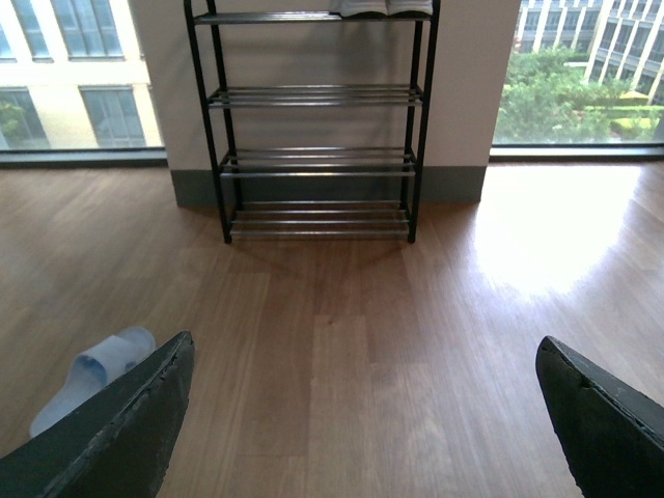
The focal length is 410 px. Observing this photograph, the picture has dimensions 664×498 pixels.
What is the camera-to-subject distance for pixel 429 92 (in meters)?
0.94

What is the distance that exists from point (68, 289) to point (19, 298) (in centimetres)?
9.6

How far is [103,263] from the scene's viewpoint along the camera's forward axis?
0.99 m

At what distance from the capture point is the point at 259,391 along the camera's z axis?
68.4 centimetres

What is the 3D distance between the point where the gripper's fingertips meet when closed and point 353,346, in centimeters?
68.7

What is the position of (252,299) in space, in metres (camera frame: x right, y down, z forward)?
(-0.170, 0.097, 0.883)

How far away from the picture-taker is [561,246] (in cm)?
107.0

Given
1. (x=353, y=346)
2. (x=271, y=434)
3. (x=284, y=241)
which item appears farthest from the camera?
(x=284, y=241)

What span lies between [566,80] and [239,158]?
120.4cm

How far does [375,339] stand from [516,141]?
118.2 cm

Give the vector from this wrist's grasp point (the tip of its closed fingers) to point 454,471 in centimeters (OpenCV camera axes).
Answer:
(16.4, 28.3, 47.5)

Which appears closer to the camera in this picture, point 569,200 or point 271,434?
point 271,434

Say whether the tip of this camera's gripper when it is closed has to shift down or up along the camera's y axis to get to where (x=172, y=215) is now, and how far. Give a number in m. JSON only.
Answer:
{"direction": "up", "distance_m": 0.136}

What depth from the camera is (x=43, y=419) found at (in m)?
0.64

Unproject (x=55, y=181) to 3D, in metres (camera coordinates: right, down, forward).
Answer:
(-0.958, -0.252, 1.417)

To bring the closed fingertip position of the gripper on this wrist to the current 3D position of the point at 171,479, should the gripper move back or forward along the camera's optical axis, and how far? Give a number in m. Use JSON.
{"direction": "forward", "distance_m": 0.462}

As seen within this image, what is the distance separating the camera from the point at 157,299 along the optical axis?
2.878ft

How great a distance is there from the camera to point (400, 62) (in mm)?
1068

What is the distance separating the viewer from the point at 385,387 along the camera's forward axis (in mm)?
693

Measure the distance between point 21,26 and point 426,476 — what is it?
69.65 inches

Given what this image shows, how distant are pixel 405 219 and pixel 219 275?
0.56 m

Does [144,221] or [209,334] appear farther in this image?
[144,221]

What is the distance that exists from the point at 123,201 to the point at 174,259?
42.2 cm

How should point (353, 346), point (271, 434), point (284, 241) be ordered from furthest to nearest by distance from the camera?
point (284, 241) → point (353, 346) → point (271, 434)

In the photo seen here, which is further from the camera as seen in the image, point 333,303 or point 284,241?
point 284,241

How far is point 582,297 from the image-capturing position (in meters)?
0.89

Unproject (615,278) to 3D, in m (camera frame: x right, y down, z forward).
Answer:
(0.659, 0.057, 0.952)
